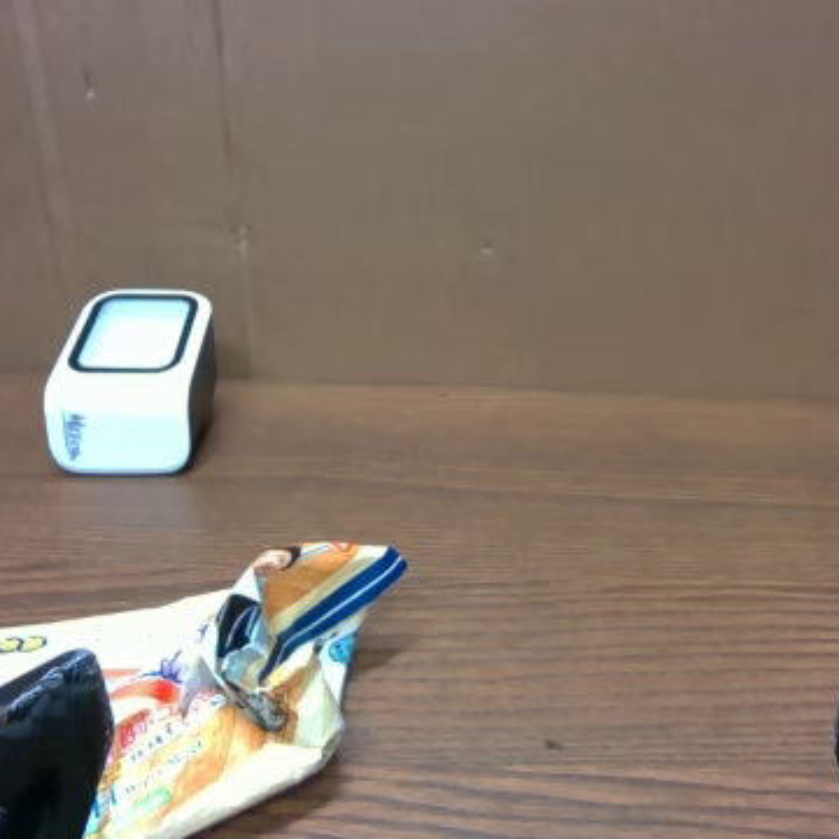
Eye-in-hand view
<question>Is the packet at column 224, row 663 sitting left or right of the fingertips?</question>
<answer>Left</answer>
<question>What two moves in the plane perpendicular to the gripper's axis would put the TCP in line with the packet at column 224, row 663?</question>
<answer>Left by 9.0 cm, down by 12.5 cm</answer>
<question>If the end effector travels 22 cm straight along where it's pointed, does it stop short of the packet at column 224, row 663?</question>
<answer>Nope</answer>
